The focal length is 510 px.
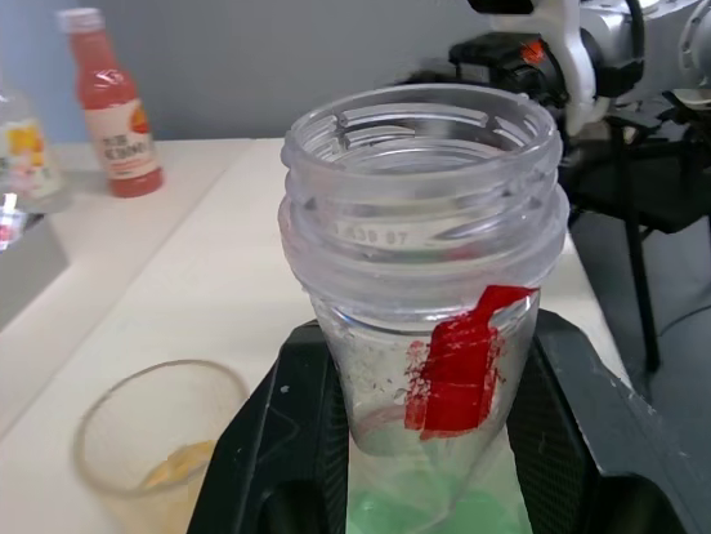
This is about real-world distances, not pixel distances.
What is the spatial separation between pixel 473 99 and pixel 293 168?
0.031m

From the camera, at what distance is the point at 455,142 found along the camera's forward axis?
3.08 inches

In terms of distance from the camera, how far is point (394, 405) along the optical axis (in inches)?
2.82

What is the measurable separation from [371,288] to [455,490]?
5.0 centimetres

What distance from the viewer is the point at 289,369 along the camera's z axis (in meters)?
0.071

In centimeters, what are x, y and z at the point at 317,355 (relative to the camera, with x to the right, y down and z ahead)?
(-0.5, 1.3, 7.4)

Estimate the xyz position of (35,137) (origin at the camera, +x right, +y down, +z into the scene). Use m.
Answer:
(-0.342, -0.138, 0.552)

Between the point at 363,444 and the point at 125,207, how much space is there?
57.8cm

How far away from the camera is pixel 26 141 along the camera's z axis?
0.544 m

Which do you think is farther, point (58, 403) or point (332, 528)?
point (58, 403)

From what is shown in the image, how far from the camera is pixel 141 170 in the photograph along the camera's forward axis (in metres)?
0.598

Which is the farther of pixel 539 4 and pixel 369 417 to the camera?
pixel 539 4

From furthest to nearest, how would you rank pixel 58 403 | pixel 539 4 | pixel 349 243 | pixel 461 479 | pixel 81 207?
pixel 81 207, pixel 58 403, pixel 539 4, pixel 461 479, pixel 349 243

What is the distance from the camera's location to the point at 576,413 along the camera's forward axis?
60 millimetres

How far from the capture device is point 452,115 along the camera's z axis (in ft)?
0.255

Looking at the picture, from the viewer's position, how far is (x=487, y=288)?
61 millimetres

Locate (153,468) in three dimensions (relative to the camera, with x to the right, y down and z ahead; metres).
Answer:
(-0.090, 0.090, 0.227)

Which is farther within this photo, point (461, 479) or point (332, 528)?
point (461, 479)

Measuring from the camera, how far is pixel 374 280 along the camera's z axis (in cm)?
6.2

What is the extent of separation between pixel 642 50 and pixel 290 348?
0.851 ft

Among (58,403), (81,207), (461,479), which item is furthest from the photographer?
(81,207)

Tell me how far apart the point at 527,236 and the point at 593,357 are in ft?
0.068

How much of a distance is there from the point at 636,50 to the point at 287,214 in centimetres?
25.3
